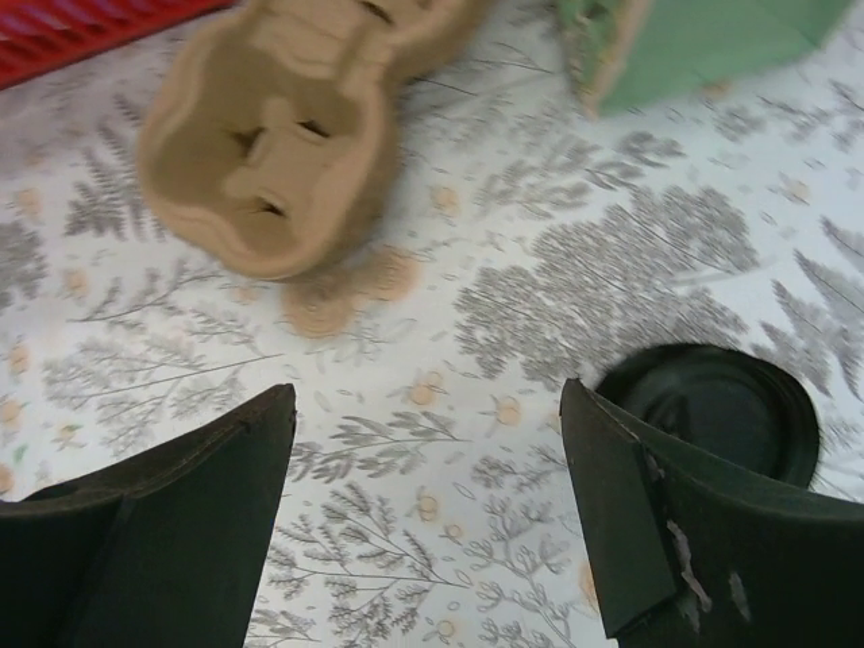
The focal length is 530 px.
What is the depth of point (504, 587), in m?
0.28
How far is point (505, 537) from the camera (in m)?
0.28
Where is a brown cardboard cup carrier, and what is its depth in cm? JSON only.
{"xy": [290, 122], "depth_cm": 26.5}
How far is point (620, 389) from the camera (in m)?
0.25
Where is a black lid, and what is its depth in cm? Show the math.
Pixel: (716, 412)
Endpoints: (621, 361), (819, 440)
Size in the image = sqrt((819 - 621)^2 + (440 - 361)^2) = 213 px
Physical size ≈ 9.1 cm
Depth = focal length * physical size / size in the image = 530 * 9.1 / 213 = 22.6 cm
